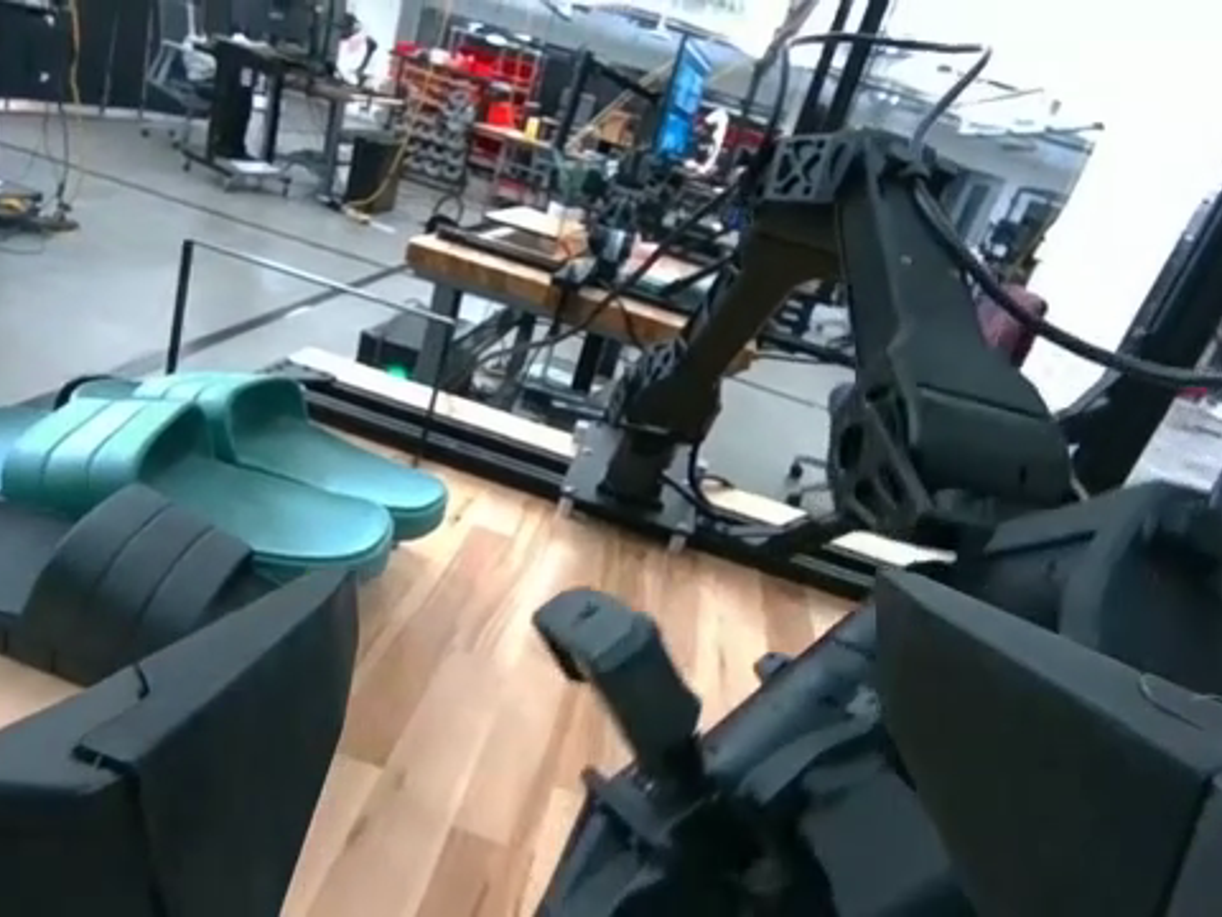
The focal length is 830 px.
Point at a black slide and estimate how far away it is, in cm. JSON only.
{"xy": [87, 589], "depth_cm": 35.0}
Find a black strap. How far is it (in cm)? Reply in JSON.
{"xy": [138, 571], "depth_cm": 36.2}
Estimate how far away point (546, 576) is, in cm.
64.7
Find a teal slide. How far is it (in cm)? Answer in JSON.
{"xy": [49, 459], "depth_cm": 43.5}
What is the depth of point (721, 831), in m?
0.23
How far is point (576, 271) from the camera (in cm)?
179.8
